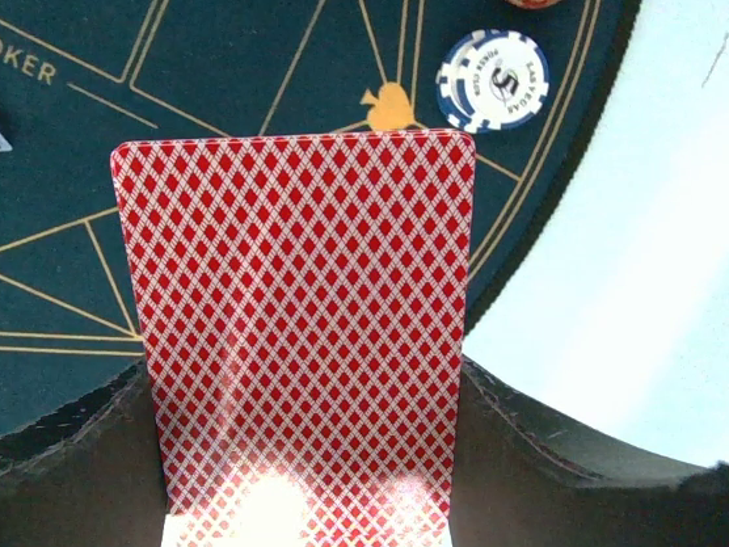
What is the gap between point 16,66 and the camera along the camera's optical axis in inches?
8.86

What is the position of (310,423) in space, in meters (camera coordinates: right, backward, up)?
(-0.011, -0.114, -0.030)

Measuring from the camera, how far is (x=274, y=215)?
0.330ft

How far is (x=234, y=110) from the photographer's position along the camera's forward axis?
24.5 cm

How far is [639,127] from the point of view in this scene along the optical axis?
0.929ft

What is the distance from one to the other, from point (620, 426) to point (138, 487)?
0.936 ft

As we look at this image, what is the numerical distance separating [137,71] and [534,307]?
0.218 metres

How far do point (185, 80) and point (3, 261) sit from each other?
11.6cm

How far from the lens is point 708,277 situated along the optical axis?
308 millimetres

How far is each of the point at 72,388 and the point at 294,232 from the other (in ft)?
0.688

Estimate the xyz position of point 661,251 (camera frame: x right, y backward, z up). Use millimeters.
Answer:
(148, -299, 11)

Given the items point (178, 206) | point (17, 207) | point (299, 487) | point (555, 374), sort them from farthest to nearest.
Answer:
point (555, 374), point (17, 207), point (299, 487), point (178, 206)

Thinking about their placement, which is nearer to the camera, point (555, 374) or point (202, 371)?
point (202, 371)

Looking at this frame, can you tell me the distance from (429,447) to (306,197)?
0.190 feet

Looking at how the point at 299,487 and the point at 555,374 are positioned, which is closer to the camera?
the point at 299,487

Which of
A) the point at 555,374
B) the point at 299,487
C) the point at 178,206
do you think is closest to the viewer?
the point at 178,206

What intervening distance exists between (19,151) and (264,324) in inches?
7.54

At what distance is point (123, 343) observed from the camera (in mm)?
256

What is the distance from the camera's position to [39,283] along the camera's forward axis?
0.801 ft

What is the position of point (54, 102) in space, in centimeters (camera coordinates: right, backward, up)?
(-13.3, -23.1, 7.3)

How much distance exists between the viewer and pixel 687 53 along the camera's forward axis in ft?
0.920

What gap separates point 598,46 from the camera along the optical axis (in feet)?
0.879

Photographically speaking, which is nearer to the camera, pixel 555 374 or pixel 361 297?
pixel 361 297
